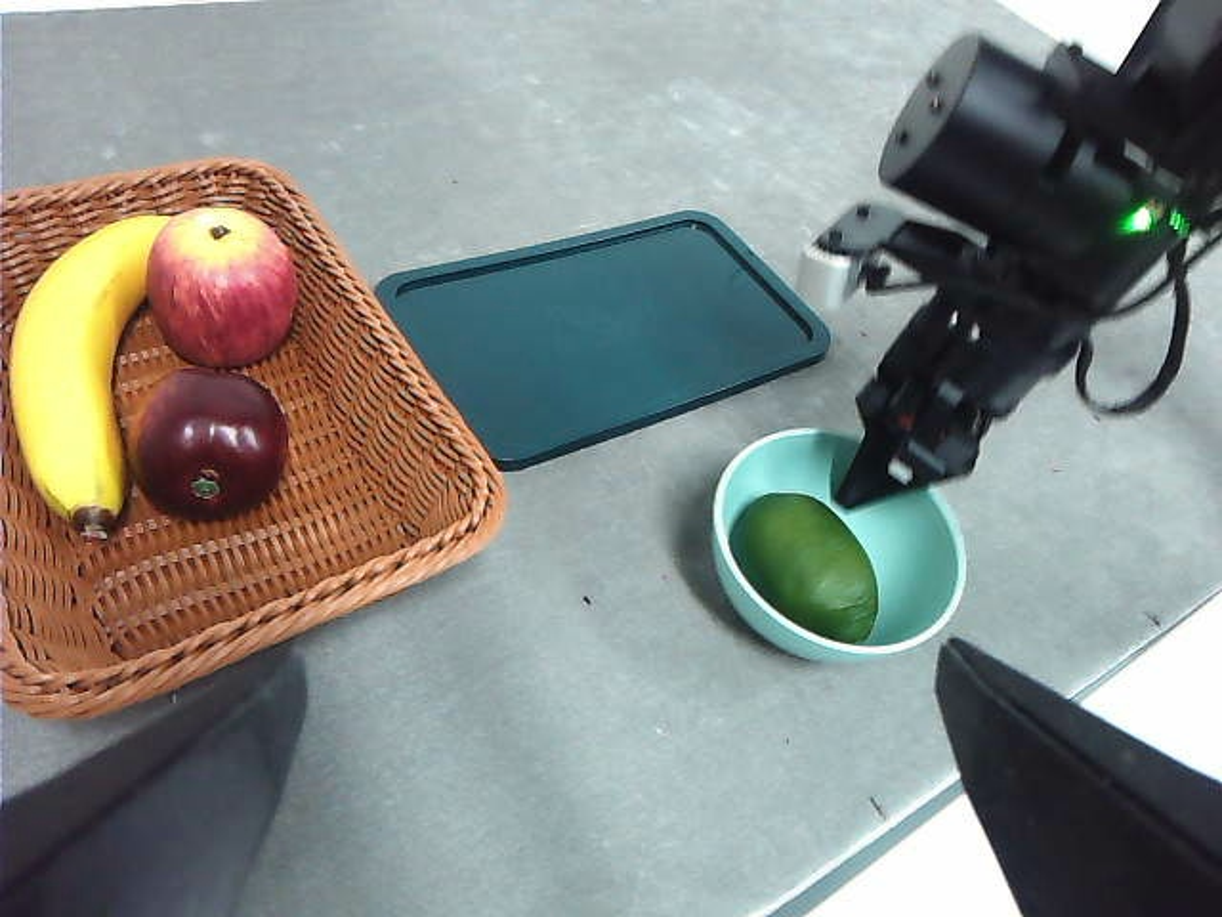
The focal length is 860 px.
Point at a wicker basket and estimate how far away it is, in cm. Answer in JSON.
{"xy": [459, 478], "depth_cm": 38.8}
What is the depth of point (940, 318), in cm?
40.3
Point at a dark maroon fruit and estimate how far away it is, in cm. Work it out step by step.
Pixel: (205, 442)
Opposite edges: (209, 371), (209, 520)
Apparent size = 520 - 371 = 149 px
True size ≈ 6.5 cm
Depth = focal length × true size / apparent size = 860 × 6.5 / 149 = 37.5 cm
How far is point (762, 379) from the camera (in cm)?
54.5
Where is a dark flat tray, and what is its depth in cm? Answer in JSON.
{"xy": [602, 325], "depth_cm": 54.9}
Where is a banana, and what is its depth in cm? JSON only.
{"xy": [60, 383], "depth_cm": 38.4}
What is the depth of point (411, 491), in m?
0.41
